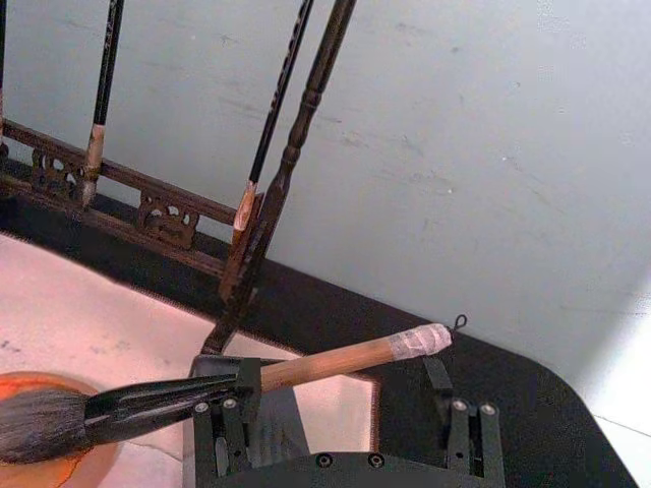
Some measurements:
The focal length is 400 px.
<question>What's the camera depth reading for the spot at (337, 214)? A rough figure will do. Use a full sentence.</question>
<answer>The spot at (337, 214) lies at roughly 46 cm from the camera.</answer>
<question>Which one's further back, the spot at (526, 106) or the spot at (306, 369)? Use a full sentence.</question>
<answer>Of the spot at (526, 106) and the spot at (306, 369), the one sitting further away is the spot at (526, 106).</answer>
<question>which is deeper the spot at (285, 184) or the spot at (285, 308)
Use a full sentence.</question>
<answer>Out of the spot at (285, 184) and the spot at (285, 308), the one further from the camera is the spot at (285, 308).</answer>
<question>From where this photo was taken, how far away is the spot at (607, 132)? A rough figure will do. Use a full sentence.</question>
<answer>Relative to the camera, the spot at (607, 132) sits at a depth of 40 cm.</answer>
<question>Checking: how far is the spot at (630, 59) from my camera right now? A rough figure will do. Use a full sentence.</question>
<answer>From the lens, the spot at (630, 59) is about 37 cm away.</answer>
